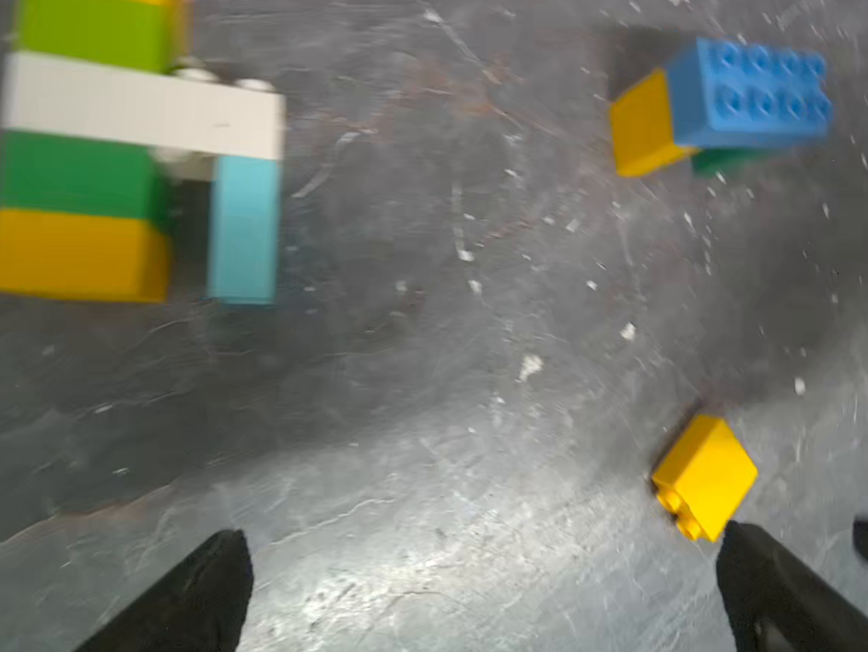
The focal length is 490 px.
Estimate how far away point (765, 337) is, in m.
0.255
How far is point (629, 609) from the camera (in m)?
0.210
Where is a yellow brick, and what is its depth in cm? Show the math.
Pixel: (704, 478)
Endpoints: (676, 518), (734, 436)
Span in the image = sqrt((734 - 676)^2 + (518 - 436)^2) = 100 px
Physical span: about 4.3 cm
Distance from the camera = focal length * physical span / span in the image = 490 * 4.3 / 100 = 21.1 cm
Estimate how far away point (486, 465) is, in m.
0.193
